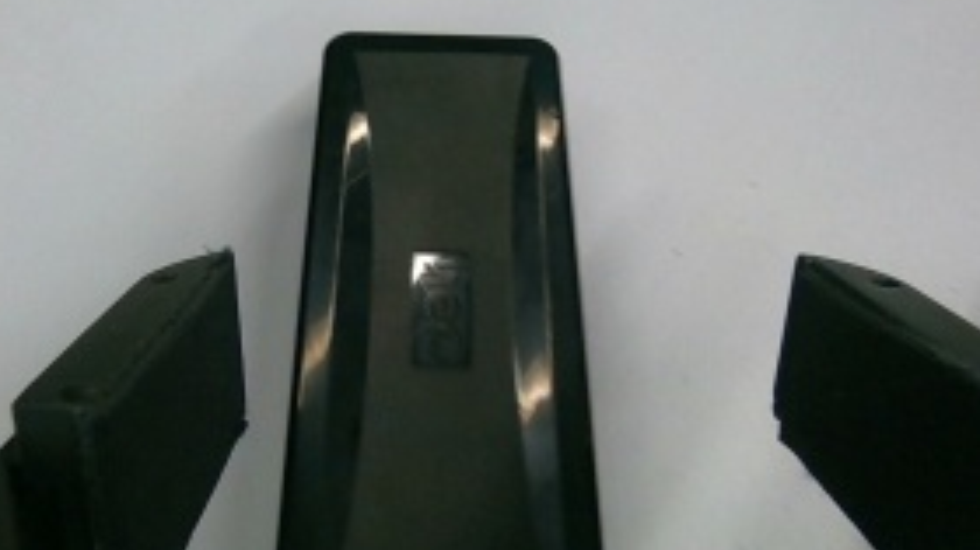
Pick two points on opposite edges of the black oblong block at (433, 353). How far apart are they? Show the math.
True size ~ 4.8 cm
Opposite edges: (299, 353), (582, 353)
Size in the image = 582 - 299 = 283 px
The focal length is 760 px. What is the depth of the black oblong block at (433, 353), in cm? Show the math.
Depth = focal length * true size / size in the image = 760 * 4.8 / 283 = 12.9 cm
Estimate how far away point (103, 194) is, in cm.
17.3
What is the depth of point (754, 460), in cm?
15.1
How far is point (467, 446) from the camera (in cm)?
12.1
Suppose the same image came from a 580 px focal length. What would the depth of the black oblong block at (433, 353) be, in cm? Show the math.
Depth = focal length * true size / size in the image = 580 * 4.8 / 283 = 9.8 cm
